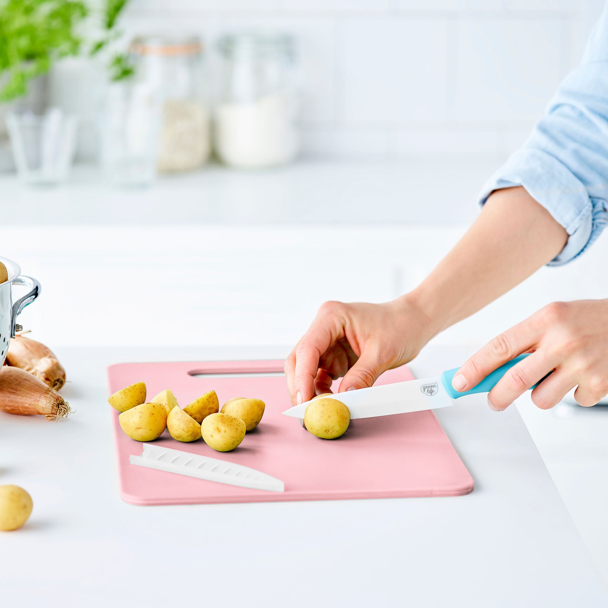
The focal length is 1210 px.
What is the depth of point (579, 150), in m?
1.350
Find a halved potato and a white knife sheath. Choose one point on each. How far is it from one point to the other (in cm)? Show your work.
Halved potato: at (128, 397), depth: about 110.8 cm
White knife sheath: at (204, 468), depth: about 100.1 cm
Difference in the image plane: about 9.4 cm
Depth difference = 110.8 - 100.1 = 10.7 cm
Distance = sqrt(difference in the image plane^2 + depth difference^2) = sqrt(9.4^2 + 10.7^2) = 14.2 cm
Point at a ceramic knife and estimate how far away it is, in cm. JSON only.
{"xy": [408, 394], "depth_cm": 111.1}
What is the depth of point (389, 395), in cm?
110.8
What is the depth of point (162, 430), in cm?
106.5
